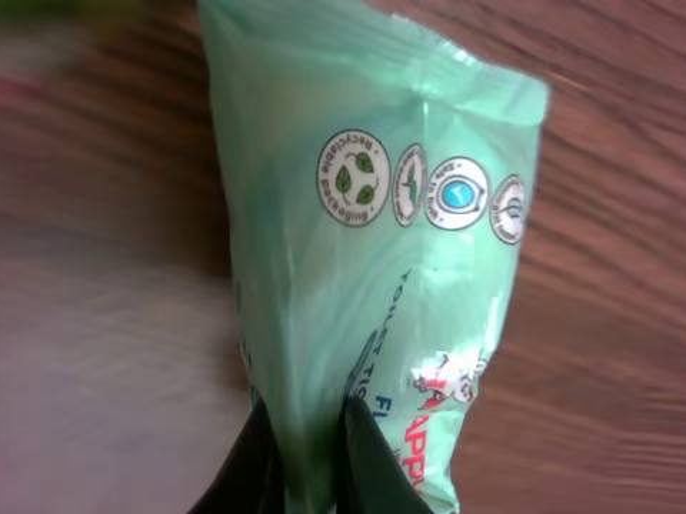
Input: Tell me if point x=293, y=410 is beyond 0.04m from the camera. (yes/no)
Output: yes
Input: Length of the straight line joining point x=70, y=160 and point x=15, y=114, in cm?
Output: 1.4cm or so.
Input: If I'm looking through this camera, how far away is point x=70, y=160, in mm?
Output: Estimated at 102mm.
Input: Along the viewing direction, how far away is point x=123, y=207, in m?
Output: Roughly 0.109m from the viewpoint.
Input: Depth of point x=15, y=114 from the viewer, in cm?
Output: 9.7cm.
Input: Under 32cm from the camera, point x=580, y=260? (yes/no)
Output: yes
